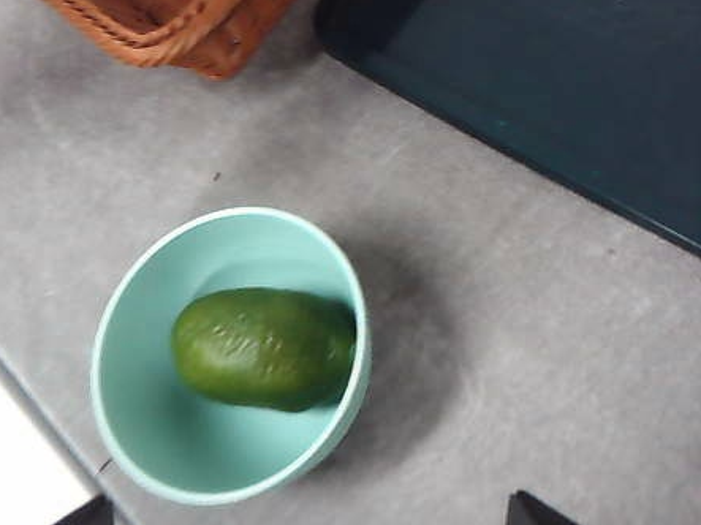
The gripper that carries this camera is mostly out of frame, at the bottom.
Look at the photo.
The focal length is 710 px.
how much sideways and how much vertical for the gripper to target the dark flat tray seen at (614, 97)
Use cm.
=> right 12.9 cm; up 6.1 cm
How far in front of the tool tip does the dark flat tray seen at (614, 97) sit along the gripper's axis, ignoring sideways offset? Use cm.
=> ~21.8 cm
